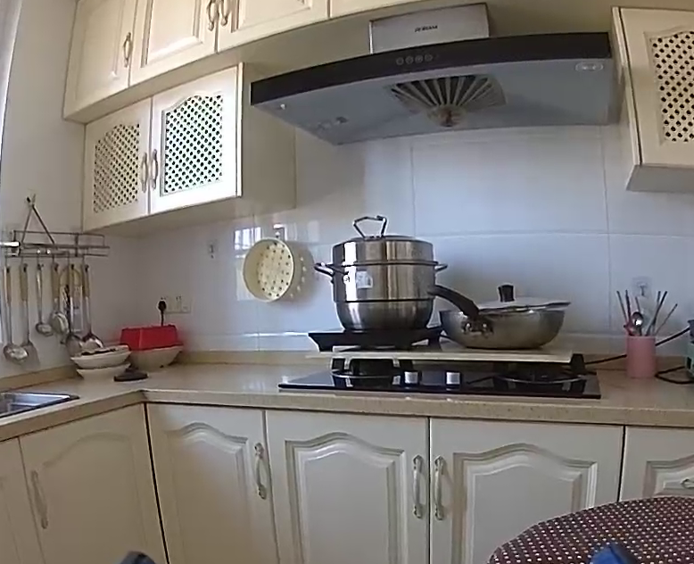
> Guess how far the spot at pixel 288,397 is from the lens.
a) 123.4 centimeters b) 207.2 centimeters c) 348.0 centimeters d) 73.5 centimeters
a)
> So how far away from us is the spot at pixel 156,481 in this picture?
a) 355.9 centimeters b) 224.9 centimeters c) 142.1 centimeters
c)
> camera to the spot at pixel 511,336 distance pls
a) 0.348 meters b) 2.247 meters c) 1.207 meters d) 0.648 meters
c)
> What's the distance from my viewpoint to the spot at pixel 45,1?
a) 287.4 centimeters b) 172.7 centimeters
b)
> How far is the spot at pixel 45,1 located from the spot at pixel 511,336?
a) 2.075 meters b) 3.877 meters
a)
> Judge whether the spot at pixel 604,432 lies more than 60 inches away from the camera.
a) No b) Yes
a)
